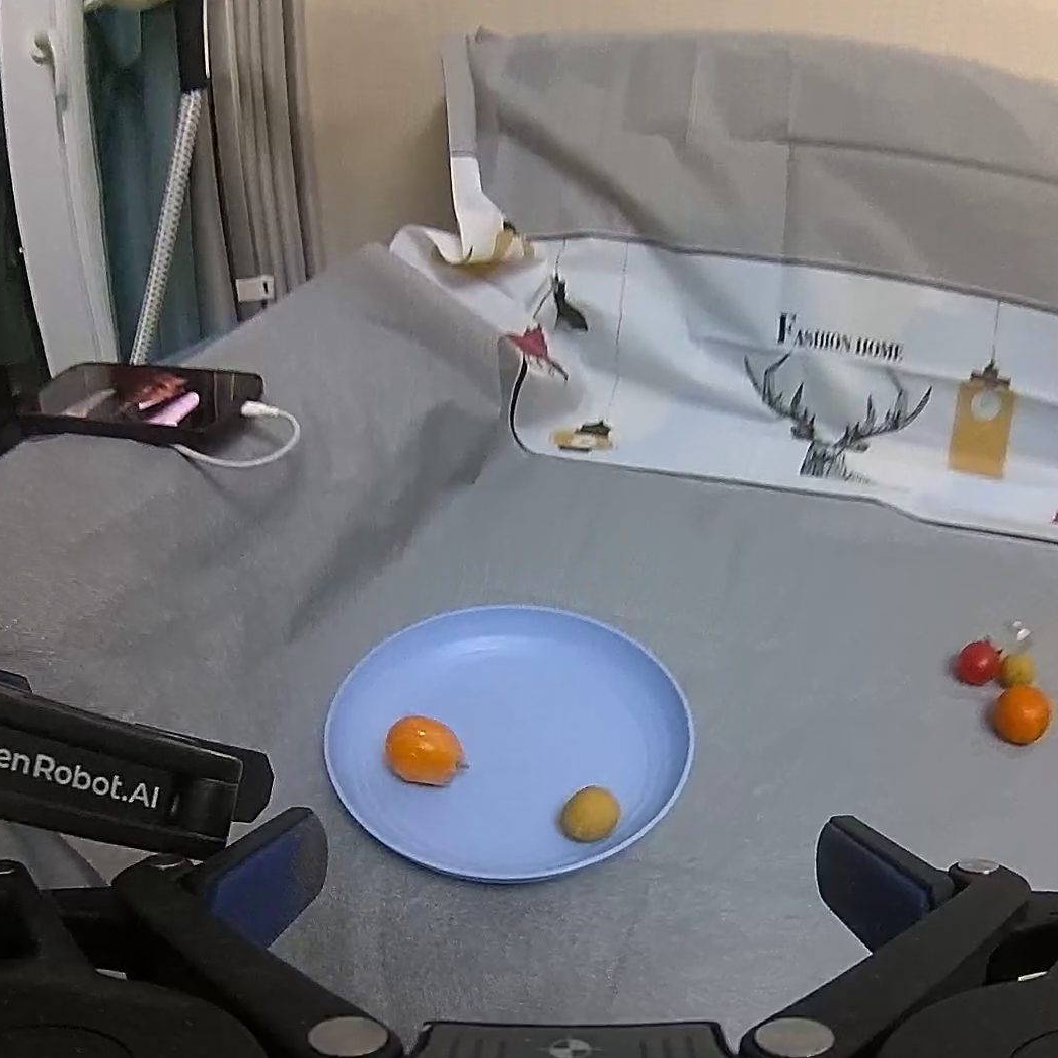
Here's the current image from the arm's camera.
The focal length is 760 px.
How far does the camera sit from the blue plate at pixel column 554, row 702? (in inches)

around 17.4 inches

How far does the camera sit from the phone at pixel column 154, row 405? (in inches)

around 15.2 inches

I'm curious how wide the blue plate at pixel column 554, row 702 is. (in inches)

around 7.8 inches

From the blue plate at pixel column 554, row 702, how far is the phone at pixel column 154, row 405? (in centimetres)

around 30.1 centimetres

